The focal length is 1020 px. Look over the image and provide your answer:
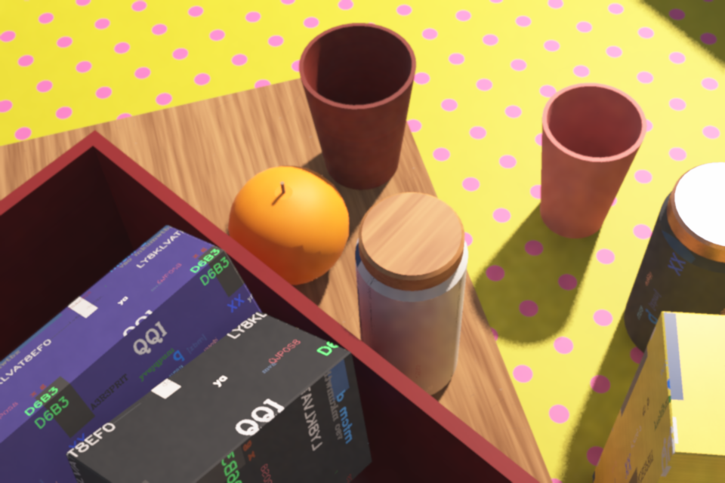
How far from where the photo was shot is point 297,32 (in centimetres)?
85.7

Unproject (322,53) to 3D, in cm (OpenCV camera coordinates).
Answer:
(-2.8, -13.1, 71.6)

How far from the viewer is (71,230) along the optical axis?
2.190 feet

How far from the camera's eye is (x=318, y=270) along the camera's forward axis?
2.234ft

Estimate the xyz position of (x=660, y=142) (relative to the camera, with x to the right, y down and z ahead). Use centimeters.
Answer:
(22.7, -7.6, 78.0)

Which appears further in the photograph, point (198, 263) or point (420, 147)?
point (420, 147)

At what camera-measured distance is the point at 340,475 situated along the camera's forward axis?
0.512m

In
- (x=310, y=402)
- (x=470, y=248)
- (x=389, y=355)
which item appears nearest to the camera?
(x=310, y=402)

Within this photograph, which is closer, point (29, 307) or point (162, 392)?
point (162, 392)

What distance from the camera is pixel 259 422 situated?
1.501 ft

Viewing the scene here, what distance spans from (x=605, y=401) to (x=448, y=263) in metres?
0.184

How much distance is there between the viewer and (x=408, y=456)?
598 millimetres

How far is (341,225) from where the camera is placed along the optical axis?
68.0 centimetres

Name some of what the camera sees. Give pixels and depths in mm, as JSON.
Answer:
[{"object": "cup", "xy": [359, 80], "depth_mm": 747}]

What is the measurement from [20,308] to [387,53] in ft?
0.994

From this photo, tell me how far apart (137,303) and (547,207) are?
325 mm

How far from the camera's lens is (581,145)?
0.721m

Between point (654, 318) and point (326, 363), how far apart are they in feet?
0.823
